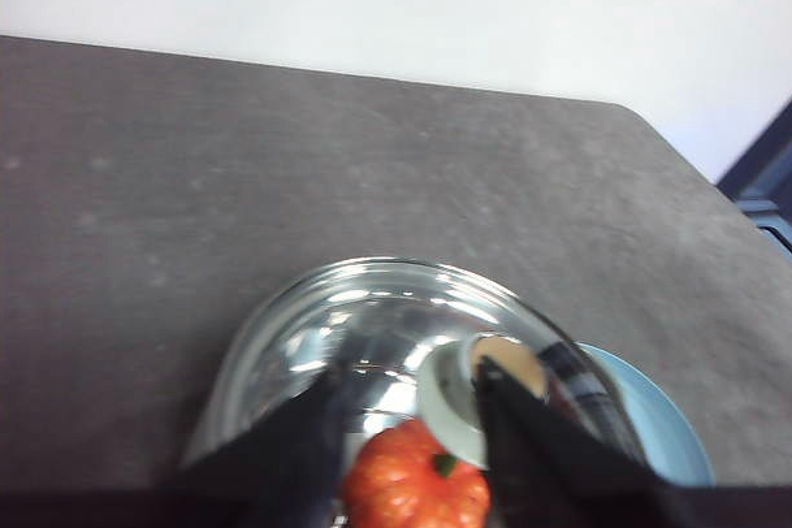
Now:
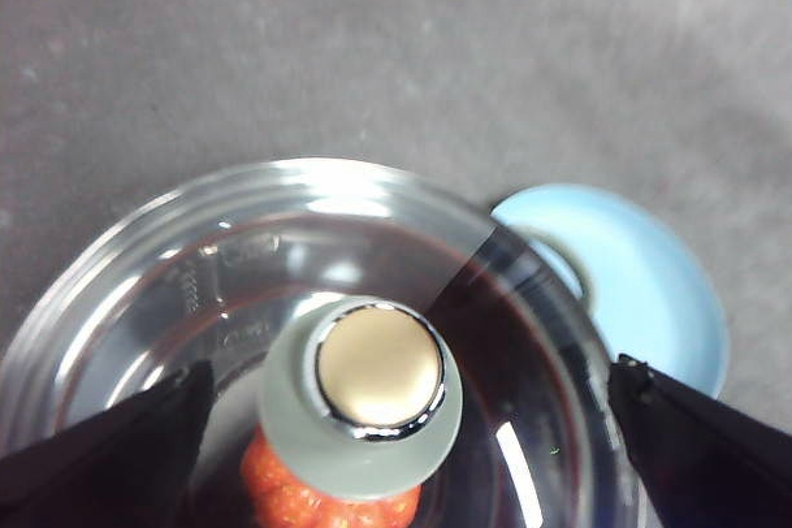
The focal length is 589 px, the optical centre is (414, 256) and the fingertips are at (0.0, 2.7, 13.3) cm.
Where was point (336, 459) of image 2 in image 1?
[466, 424]
